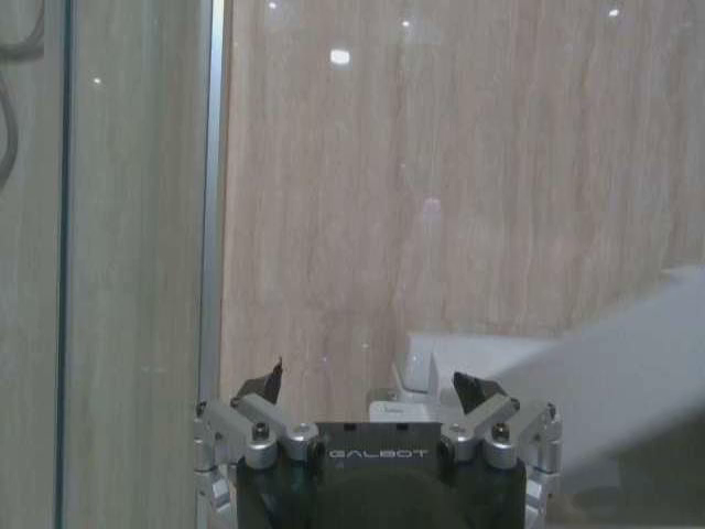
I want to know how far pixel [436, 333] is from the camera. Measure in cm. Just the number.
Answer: 75.6
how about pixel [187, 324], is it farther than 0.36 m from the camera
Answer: yes
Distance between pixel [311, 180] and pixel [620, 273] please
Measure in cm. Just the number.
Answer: 68.0
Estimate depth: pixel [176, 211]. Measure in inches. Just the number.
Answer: 28.2
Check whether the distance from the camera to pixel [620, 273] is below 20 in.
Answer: no
